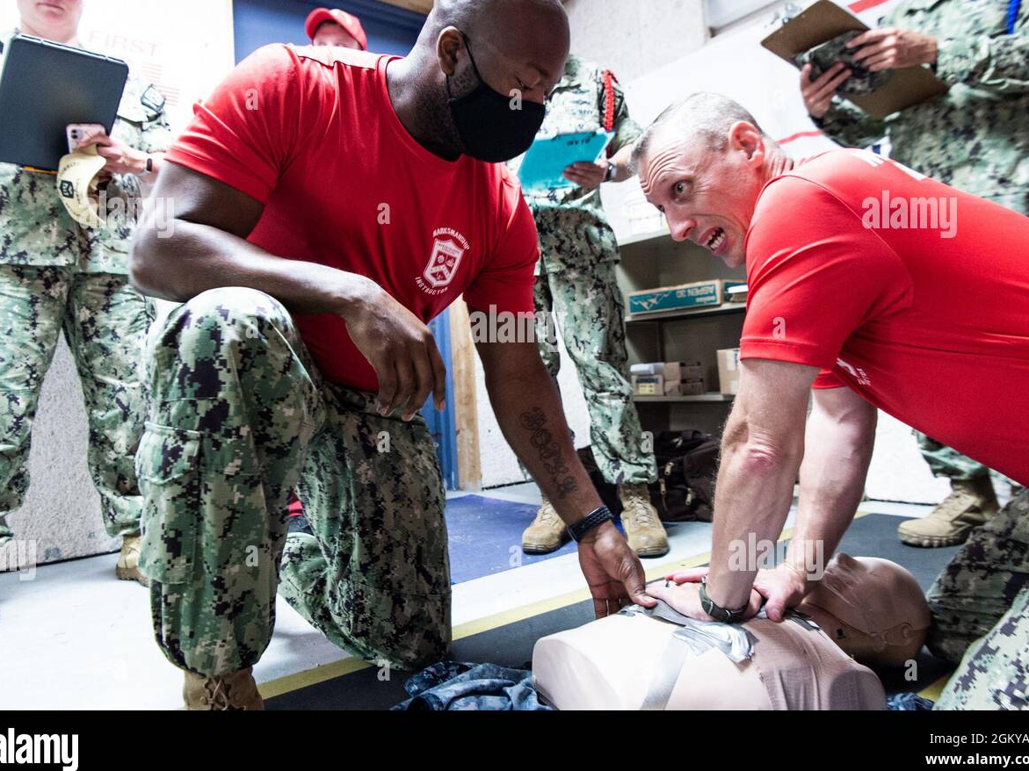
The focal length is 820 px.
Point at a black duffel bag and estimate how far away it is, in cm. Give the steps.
Pixel: (675, 476)
Opposite edges: (592, 483), (718, 470)
Apparent size = sqrt((718 - 592)^2 + (483 - 470)^2) = 127 px
Real size: about 36.4 cm
Depth = focal length * real size / apparent size = 820 * 36.4 / 127 = 235.0 cm
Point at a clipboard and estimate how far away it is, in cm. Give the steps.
Pixel: (835, 25)
Opposite edges: (789, 20), (923, 100)
Apparent size = sqrt((923 - 789)^2 + (100 - 20)^2) = 156 px
Real size: about 33.6 cm
Depth = focal length * real size / apparent size = 820 * 33.6 / 156 = 176.6 cm
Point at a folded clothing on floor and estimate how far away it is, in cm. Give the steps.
Pixel: (471, 689)
Opposite edges: (406, 688), (551, 706)
Apparent size = sqrt((551 - 406)^2 + (706 - 688)^2) = 146 px
Real size: about 19.4 cm
Depth = focal length * real size / apparent size = 820 * 19.4 / 146 = 109.0 cm
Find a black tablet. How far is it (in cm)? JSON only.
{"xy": [49, 99], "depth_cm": 171.5}
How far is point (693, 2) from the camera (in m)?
2.927
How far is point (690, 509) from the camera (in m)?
2.349
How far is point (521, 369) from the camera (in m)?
1.350
